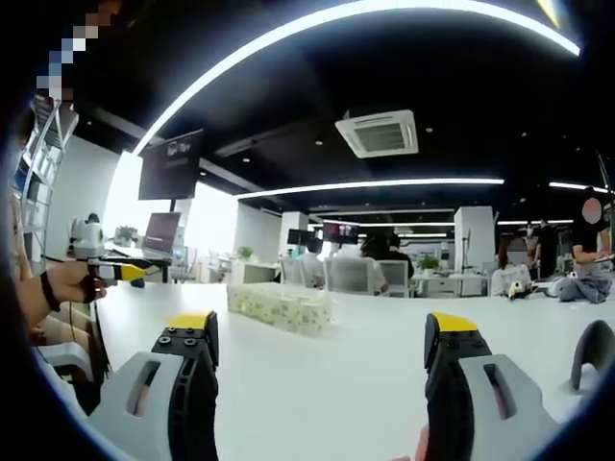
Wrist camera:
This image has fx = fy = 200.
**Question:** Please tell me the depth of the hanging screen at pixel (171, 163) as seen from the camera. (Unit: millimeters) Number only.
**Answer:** 853

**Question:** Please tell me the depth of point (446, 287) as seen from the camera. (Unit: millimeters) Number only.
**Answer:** 2262

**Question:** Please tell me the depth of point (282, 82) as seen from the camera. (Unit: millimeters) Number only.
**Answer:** 2028

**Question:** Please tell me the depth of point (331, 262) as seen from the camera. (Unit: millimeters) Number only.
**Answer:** 1689

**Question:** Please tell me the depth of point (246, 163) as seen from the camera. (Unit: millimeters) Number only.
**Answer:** 4233

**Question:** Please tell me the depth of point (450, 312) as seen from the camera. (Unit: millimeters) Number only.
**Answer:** 615

